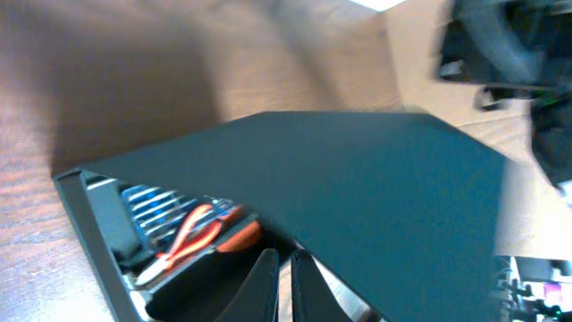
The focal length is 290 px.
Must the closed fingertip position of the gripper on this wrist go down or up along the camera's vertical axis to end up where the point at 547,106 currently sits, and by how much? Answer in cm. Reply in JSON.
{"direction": "up", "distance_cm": 8.1}

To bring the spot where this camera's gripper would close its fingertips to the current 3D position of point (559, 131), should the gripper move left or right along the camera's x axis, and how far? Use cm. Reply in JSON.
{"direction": "right", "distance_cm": 23.6}

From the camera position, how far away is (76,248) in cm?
27.1

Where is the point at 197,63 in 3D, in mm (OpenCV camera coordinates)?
(-125, -133, 396)

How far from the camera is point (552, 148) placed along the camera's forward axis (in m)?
0.257

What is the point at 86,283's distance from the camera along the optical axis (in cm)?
27.3

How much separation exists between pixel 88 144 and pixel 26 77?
75 millimetres

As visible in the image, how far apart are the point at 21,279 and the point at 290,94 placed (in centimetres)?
43.5

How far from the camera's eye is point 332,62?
66.2 centimetres

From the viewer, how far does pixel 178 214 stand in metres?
0.337

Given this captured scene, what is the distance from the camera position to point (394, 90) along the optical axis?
0.924 metres

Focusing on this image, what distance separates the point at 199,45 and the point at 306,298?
412 mm

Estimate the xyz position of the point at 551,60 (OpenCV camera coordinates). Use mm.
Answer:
(179, -69, 196)

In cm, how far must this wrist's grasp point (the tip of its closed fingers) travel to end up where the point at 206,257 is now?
29.7

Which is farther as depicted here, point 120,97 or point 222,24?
point 222,24

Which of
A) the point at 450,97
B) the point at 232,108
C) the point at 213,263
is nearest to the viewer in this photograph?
the point at 213,263

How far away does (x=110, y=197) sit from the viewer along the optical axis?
288 mm

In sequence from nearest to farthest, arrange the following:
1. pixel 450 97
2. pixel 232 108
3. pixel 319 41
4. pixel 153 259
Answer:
1. pixel 153 259
2. pixel 232 108
3. pixel 319 41
4. pixel 450 97

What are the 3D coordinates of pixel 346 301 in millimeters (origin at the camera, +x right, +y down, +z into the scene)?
(116, 281, 577)

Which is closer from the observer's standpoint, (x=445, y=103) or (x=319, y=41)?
(x=319, y=41)

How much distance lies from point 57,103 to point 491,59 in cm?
37.1

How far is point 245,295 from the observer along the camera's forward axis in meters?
0.063

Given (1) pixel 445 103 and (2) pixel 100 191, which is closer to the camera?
(2) pixel 100 191

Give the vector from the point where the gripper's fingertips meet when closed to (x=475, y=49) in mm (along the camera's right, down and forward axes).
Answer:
(132, -112, 106)

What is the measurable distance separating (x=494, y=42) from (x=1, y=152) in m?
0.392

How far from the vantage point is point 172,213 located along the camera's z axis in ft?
1.087

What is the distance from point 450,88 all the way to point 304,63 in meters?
0.538
